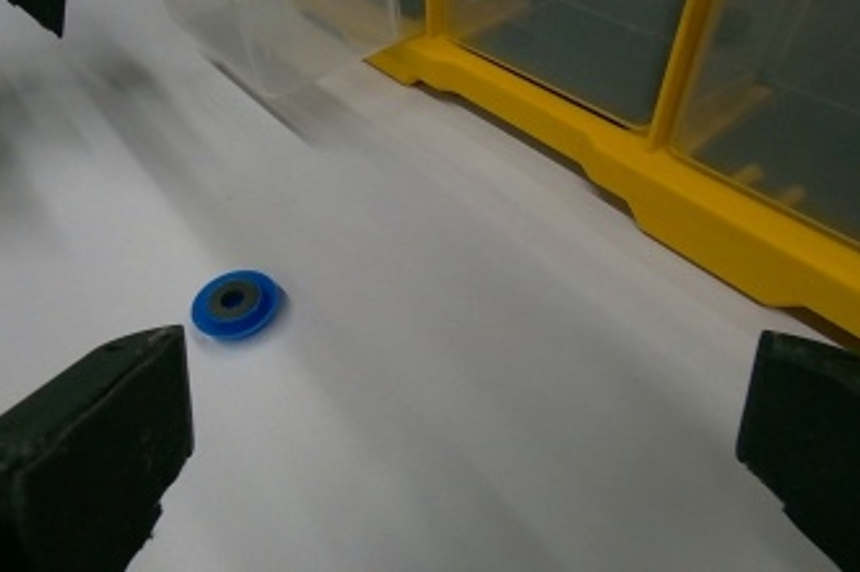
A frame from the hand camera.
the blue disc, width
1: 30 mm
2: 15 mm
1
Find the depth of the blue disc.
1: 413 mm
2: 878 mm
3: 92 mm
4: 195 mm
4
